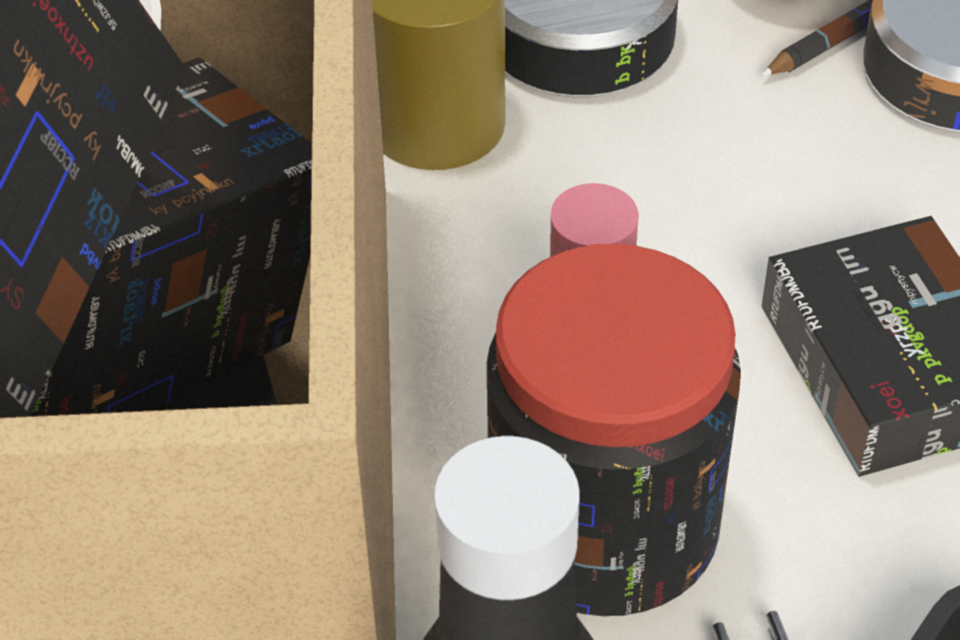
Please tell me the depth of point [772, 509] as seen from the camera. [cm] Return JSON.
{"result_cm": 67.0}

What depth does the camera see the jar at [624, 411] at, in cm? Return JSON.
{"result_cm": 56.2}

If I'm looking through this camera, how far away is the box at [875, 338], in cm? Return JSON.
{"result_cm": 68.3}

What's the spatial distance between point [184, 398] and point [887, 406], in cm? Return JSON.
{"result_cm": 24.5}

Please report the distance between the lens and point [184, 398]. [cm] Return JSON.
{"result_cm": 64.3}

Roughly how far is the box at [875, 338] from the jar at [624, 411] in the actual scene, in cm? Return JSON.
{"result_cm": 15.8}

